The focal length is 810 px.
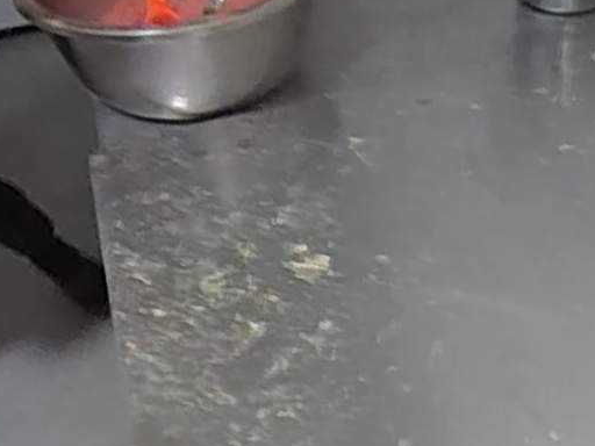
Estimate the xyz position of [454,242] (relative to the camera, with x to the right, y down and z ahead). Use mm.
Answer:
(125, 15, 639)

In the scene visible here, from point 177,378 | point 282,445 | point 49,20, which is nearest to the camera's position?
point 282,445

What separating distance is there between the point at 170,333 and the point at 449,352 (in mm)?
204

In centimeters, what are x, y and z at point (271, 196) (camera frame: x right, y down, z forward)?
(-2.2, -2.2, 71.0)

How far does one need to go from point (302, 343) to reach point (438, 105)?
1.006 feet

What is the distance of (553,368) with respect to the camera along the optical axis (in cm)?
53.7

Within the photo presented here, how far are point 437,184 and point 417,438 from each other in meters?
0.259

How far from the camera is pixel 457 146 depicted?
2.410ft

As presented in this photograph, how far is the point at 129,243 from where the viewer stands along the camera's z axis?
0.687 m

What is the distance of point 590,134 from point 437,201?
156 millimetres

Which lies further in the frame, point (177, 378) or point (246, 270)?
point (246, 270)

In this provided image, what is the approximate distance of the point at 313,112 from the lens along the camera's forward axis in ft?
2.675

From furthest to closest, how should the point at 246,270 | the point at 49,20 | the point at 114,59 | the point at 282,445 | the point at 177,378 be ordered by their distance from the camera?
the point at 114,59 > the point at 49,20 > the point at 246,270 > the point at 177,378 > the point at 282,445

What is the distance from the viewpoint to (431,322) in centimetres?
58.5

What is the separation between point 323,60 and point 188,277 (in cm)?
33.4

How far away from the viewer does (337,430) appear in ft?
1.743

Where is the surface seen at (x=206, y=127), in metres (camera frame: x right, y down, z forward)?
(-0.085, -0.091, 0.795)

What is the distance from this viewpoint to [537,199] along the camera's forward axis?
66.5 centimetres

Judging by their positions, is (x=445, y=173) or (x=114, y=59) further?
(x=114, y=59)

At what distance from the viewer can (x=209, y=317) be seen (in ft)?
2.026

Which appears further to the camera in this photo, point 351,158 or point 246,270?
point 351,158

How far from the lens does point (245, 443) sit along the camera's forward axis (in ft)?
1.746

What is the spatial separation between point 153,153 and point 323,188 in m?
0.180
